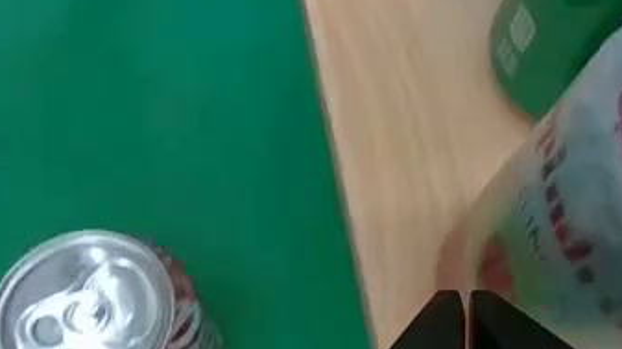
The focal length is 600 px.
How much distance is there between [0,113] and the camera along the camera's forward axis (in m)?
0.359

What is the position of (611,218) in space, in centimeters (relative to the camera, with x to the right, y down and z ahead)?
(4.5, 0.6, 8.3)

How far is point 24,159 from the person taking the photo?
34.9 centimetres

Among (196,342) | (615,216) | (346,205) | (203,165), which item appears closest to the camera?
(615,216)

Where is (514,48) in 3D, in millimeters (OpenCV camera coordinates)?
(65, -41, 187)

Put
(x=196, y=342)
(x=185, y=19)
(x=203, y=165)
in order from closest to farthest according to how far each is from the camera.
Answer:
(x=196, y=342) → (x=203, y=165) → (x=185, y=19)

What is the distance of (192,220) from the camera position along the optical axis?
1.114 feet

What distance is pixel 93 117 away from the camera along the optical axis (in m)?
0.361

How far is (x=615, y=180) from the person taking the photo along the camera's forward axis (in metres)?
0.082

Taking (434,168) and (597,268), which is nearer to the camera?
(597,268)

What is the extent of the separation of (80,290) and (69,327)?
12mm

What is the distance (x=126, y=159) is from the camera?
1.155 feet

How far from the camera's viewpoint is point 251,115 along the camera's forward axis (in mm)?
366

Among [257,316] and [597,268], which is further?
[257,316]

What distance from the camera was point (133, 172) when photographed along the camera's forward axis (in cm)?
34.9

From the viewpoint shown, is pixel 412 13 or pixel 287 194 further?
pixel 287 194

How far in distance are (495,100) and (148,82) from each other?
0.227 m

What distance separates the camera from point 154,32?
1.261ft

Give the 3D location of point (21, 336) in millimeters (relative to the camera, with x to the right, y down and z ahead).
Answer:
(-87, 50, 197)

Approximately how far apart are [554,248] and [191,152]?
0.280m

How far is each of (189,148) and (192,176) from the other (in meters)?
0.017

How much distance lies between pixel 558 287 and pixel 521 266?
0.45 inches

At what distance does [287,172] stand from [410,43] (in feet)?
0.500
